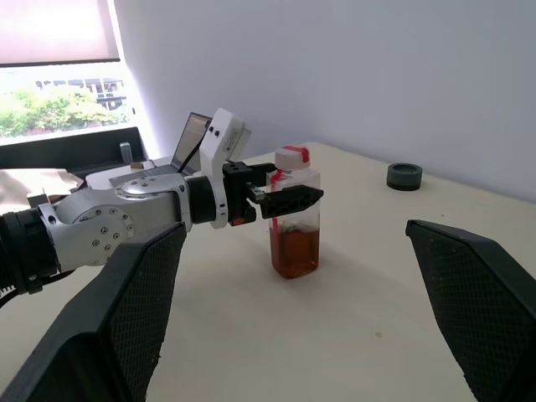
### will need to grip the white cap, how wide is it
a) 9 cm
b) 6 cm
c) 3 cm
d) 15 cm
c

### How far back from the lens is the white cap?
a) 141 cm
b) 87 cm
c) 33 cm
d) 53 cm
c

